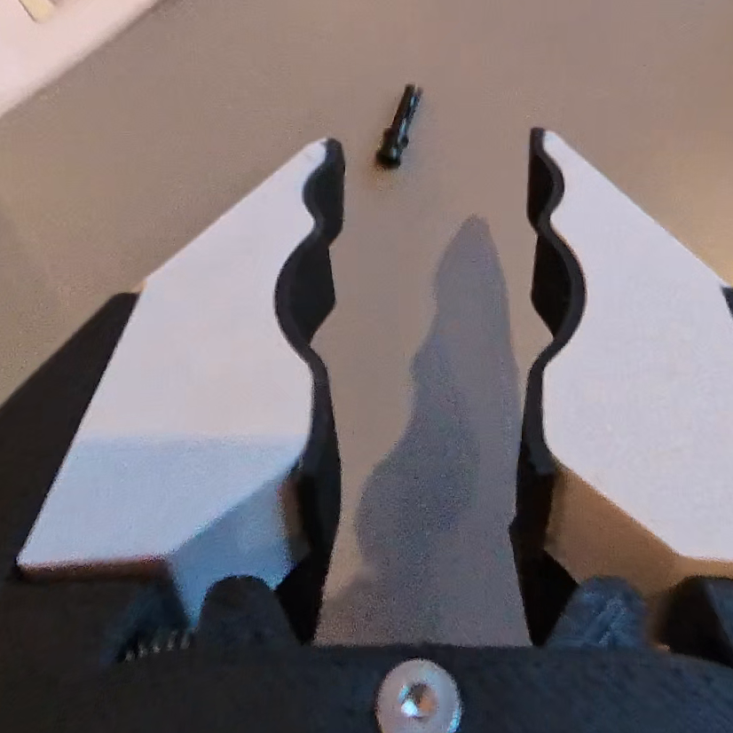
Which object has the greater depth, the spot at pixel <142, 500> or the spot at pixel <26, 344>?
spot at pixel <26, 344>
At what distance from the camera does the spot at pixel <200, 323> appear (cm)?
9.2
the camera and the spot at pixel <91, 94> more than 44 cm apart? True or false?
False
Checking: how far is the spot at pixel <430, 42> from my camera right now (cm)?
19.2
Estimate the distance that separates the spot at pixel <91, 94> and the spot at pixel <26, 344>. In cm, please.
7.3
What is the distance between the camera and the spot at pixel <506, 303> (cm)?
18.1
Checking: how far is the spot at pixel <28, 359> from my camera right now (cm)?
20.0
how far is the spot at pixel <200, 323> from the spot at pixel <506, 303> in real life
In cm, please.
10.6
